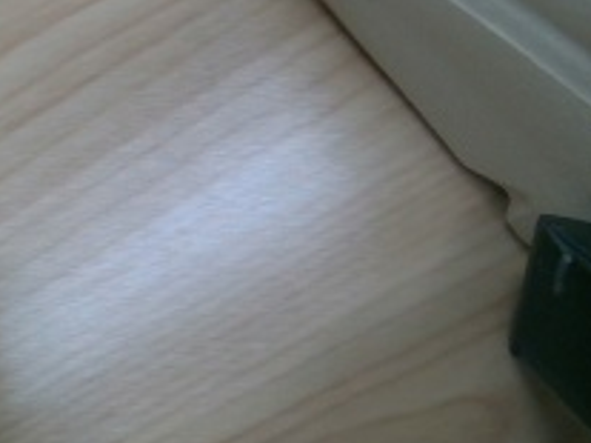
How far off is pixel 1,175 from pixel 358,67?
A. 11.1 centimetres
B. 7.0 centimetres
B. 7.0 centimetres
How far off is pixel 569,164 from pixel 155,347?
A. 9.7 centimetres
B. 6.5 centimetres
B. 6.5 centimetres
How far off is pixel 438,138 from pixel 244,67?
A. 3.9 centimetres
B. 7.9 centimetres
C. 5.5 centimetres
A. 3.9 centimetres
